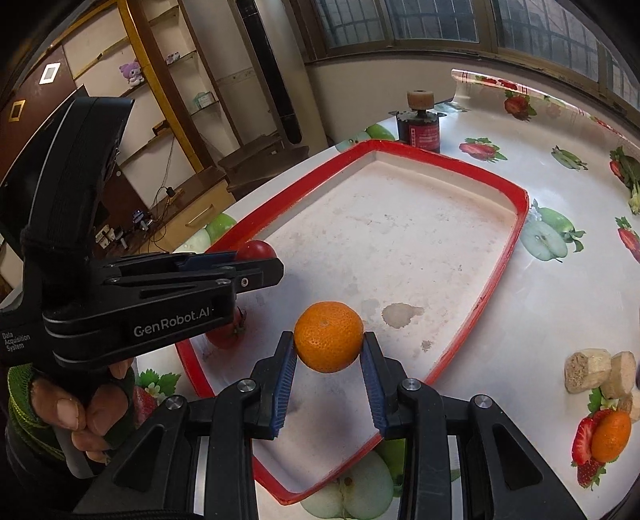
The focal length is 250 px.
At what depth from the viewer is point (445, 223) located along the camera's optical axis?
19.9cm

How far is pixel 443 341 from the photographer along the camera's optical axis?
0.143m

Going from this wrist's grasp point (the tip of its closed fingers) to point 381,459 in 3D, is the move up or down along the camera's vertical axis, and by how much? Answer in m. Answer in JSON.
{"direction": "down", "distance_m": 0.068}

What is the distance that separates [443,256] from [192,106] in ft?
6.655

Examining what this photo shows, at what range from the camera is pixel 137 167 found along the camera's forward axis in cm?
132.2

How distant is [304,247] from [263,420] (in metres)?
0.173

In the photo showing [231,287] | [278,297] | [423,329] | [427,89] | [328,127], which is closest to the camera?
[231,287]

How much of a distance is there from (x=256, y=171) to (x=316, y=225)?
995 mm

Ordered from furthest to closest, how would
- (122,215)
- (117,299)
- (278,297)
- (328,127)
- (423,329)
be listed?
(328,127)
(122,215)
(278,297)
(423,329)
(117,299)

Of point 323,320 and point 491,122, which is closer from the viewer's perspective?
point 323,320

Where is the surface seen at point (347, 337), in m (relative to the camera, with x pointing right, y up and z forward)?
(0.009, -0.028, 0.109)

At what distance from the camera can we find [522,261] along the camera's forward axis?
15.9cm

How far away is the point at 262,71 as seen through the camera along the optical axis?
4.072 feet

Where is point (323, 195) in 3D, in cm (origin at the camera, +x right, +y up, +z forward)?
(-0.3, 9.0, 26.8)

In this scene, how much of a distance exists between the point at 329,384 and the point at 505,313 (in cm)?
13.2

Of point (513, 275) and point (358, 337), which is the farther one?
point (513, 275)

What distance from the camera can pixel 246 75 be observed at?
1.413 m

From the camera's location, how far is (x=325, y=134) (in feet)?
5.966

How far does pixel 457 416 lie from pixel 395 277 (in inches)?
4.98

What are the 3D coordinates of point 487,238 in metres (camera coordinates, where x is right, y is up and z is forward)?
(0.140, 0.032, 0.179)

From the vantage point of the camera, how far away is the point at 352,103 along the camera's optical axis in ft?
4.945

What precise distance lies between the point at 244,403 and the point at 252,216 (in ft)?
0.632

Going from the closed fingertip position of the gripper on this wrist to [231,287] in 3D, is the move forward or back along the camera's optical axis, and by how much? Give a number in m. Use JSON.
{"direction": "back", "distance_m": 0.031}

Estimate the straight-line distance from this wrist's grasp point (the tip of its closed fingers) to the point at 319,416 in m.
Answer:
0.050

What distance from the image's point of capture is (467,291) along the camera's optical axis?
158mm

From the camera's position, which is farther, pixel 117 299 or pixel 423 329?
pixel 423 329

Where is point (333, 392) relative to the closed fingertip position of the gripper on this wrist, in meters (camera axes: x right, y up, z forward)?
(0.003, -0.036, 0.011)
